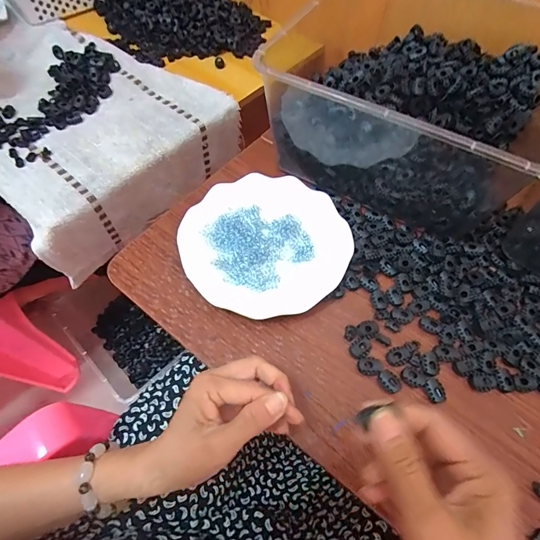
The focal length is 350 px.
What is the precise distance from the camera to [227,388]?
0.271 m

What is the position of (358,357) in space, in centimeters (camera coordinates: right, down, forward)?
(8.8, 8.6, 34.4)

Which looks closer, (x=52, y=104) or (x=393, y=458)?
(x=393, y=458)

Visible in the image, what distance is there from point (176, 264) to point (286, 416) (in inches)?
8.41

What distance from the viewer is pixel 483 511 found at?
7.26 inches

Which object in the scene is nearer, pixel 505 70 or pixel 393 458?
pixel 393 458

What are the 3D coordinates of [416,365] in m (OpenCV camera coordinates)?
(0.145, 0.093, 0.343)

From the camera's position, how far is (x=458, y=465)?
0.205 meters

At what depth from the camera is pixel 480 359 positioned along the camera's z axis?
344 millimetres

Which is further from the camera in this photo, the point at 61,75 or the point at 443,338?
the point at 61,75

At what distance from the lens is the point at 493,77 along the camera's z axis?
0.434m

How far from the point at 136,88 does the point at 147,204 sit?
0.207 m

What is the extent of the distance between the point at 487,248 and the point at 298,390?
0.882ft

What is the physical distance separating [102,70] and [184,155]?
20.5 centimetres

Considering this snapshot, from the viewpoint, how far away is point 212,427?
0.864ft

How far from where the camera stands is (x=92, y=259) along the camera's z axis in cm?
52.7

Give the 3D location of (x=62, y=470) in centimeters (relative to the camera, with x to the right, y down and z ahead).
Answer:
(-16.6, 16.1, 28.0)

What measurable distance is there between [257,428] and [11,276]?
0.541 m

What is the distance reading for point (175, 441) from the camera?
0.864 feet

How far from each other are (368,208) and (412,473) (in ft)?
1.011

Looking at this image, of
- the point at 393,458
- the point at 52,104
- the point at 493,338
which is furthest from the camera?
the point at 52,104

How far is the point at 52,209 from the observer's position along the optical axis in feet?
1.515

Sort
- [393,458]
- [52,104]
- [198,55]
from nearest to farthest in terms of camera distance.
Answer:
[393,458], [52,104], [198,55]
